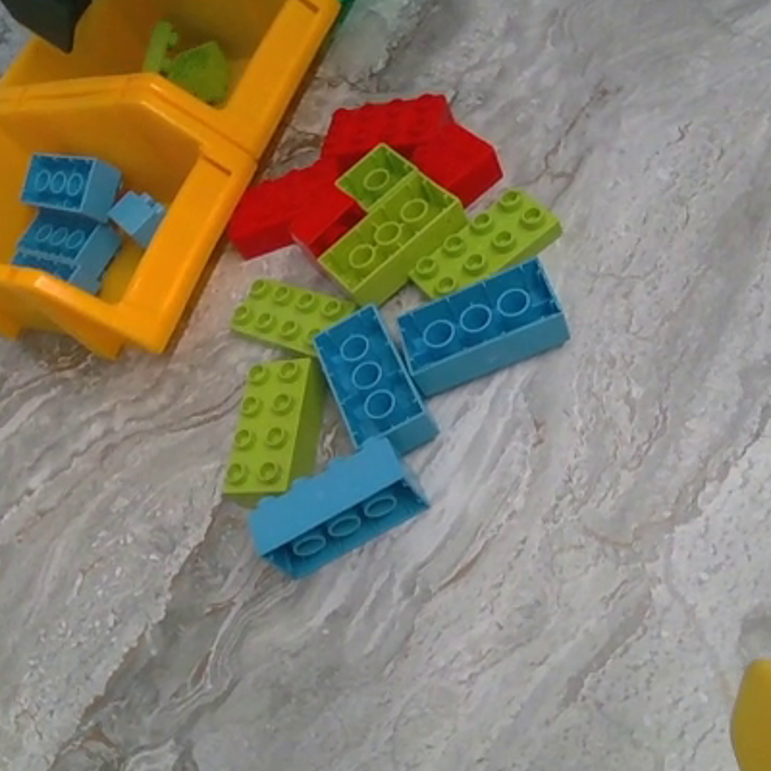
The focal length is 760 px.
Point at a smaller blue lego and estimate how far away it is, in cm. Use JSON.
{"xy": [79, 186], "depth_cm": 41.9}
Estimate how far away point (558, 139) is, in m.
0.36
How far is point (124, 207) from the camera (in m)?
0.42
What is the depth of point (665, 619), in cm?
24.6
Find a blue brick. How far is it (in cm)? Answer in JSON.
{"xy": [380, 403], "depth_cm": 31.1}
